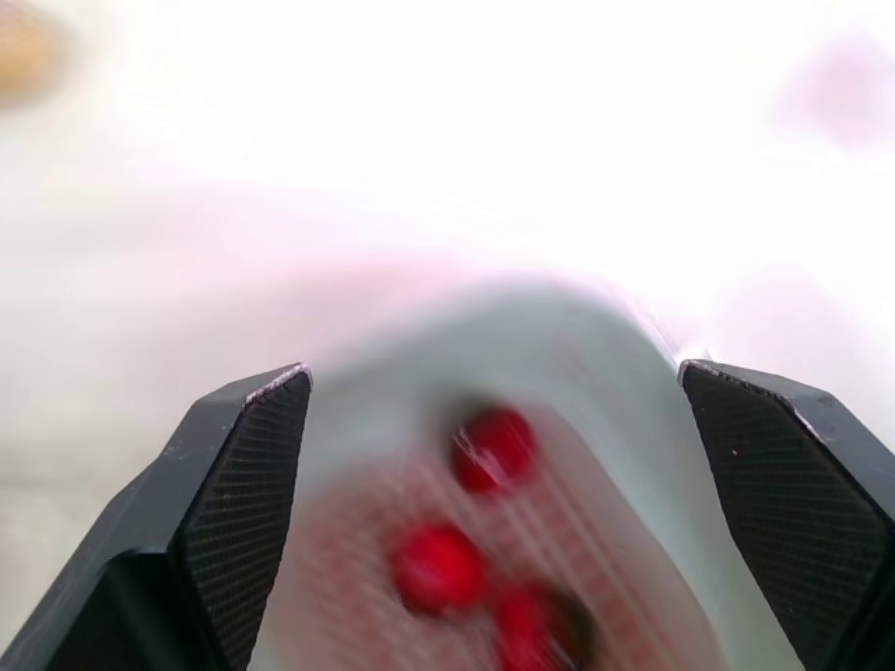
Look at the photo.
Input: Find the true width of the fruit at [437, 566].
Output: 3.1 centimetres
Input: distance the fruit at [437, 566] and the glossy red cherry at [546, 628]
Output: 3.8 centimetres
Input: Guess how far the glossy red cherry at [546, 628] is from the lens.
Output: 16.8 centimetres
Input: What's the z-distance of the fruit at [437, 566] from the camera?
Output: 17.8 centimetres
